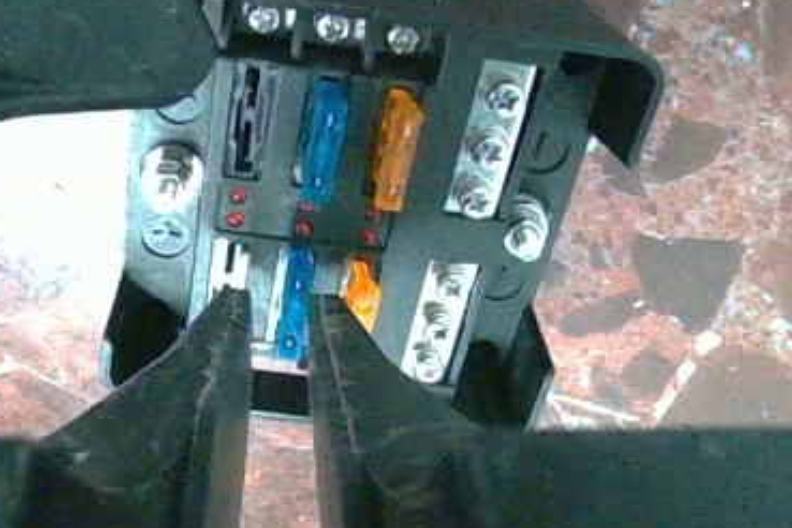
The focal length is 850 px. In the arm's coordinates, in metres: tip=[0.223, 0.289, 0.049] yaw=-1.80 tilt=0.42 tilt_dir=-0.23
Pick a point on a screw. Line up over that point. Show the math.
Screw: pixel (529, 226)
Going straight down, the gripper lands at: (254, 274)
Offset right in the picture ≈ 0.050 m
Offset up in the picture ≈ 0.010 m
Picture right, in the arm's axes = (cos(yaw), sin(yaw)) = (cos(-1.80), sin(-1.80)) = (-0.227, -0.974)
Picture up, in the arm's axes = (-sin(yaw), cos(yaw)) = (0.974, -0.227)
Move = offset right × picture right + offset up × picture up = 0.050 × (-0.227, -0.974) + 0.010 × (0.974, -0.227) = (-0.002, -0.051) m
New position = tip + move = (0.223, 0.289) + (-0.002, -0.051) = (0.221, 0.238) m
Length of the move = √((-0.002)² + (-0.051)²) = 0.051 m
Lined up already (within 0.02 m)? 0.051 ≥ 0.02, so no
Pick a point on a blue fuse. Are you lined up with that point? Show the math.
Blue fuse: pixel (329, 110)
Going straight down, the gripper lands at: (254, 274)
Offset right in the picture ≈ 0.013 m
Offset up in the picture ≈ 0.034 m
Picture right, in the arm's axes = (cos(yaw), sin(yaw)) = (cos(-1.80), sin(-1.80)) = (-0.227, -0.974)
Picture up, in the arm's axes = (-sin(yaw), cos(yaw)) = (0.974, -0.227)
Move = offset right × picture right + offset up × picture up = 0.013 × (-0.227, -0.974) + 0.034 × (0.974, -0.227) = (0.030, -0.020) m
New position = tip + move = (0.223, 0.289) + (0.030, -0.020) = (0.253, 0.269) m
Length of the move = √(0.030² + (-0.020)²) = 0.036 m
Lined up (within 0.02 m)? 0.036 ≥ 0.02, so no
